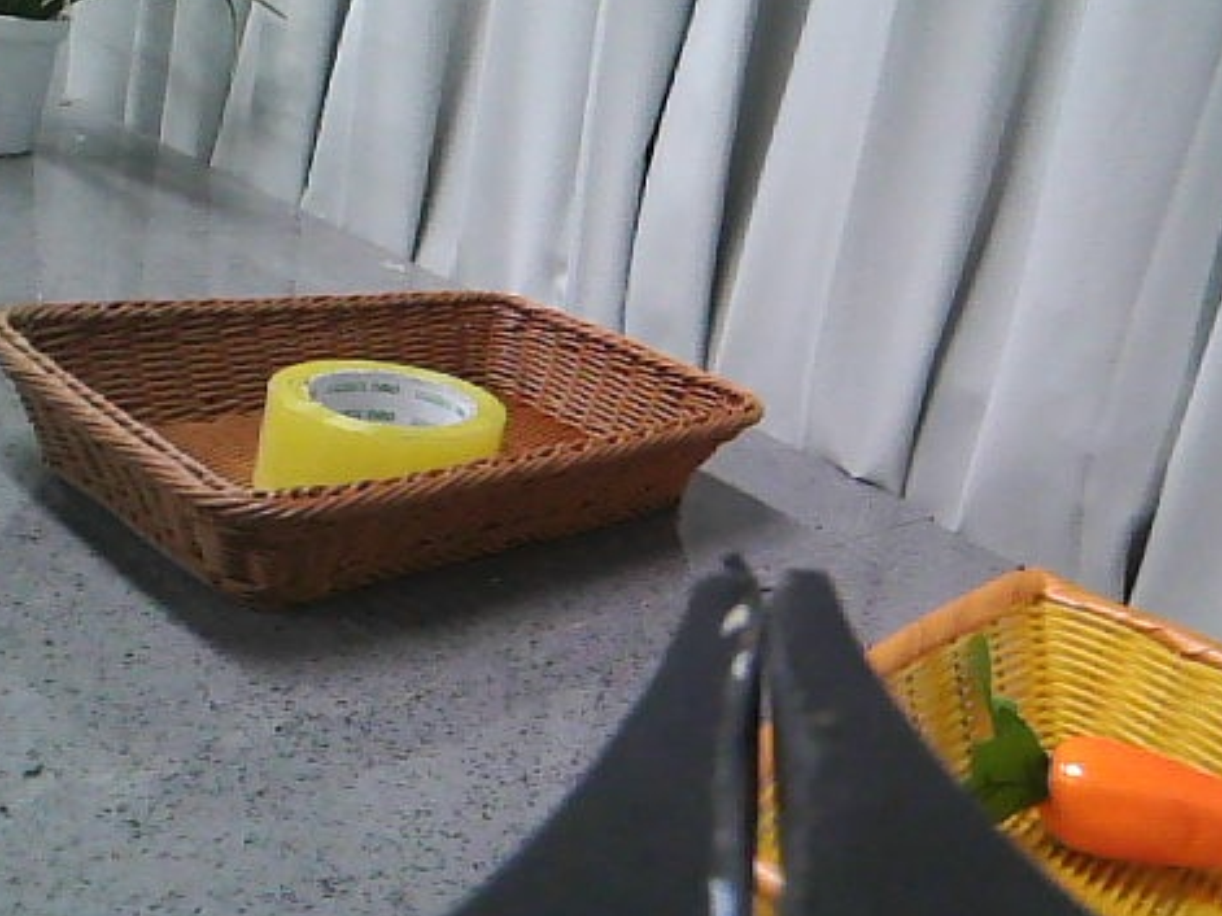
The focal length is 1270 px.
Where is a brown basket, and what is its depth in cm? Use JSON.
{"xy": [185, 367], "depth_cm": 66.3}
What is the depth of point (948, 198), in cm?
79.7
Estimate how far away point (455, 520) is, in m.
0.552
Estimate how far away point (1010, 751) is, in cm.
45.7
